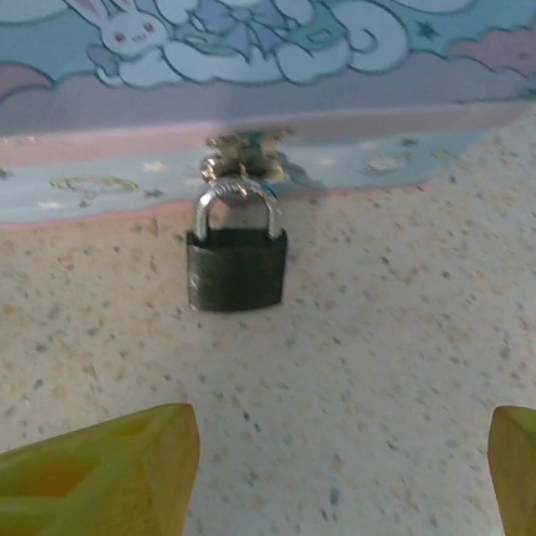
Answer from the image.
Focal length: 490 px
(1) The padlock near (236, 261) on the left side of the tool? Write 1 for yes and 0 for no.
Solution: 1
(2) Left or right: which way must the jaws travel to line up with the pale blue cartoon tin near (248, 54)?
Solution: Left.
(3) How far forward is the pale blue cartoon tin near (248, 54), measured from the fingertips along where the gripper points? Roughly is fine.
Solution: 0.05 m.
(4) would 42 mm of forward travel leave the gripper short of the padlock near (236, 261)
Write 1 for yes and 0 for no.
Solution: 1
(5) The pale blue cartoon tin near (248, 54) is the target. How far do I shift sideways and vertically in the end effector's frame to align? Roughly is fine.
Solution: 0.02 m left, 0.06 m up.
